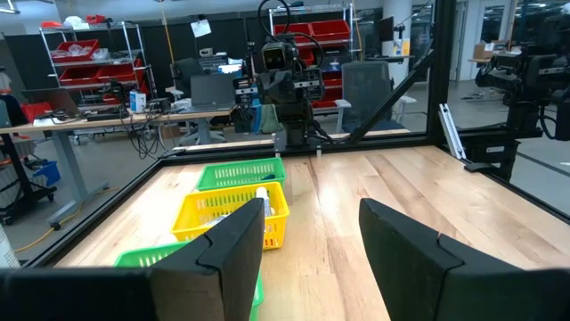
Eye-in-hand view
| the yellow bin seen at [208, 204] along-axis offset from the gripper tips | 31.4 centimetres. |
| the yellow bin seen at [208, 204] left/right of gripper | Left. |
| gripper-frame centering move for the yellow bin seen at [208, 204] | 13.7 centimetres to the left and 16.5 centimetres down. |
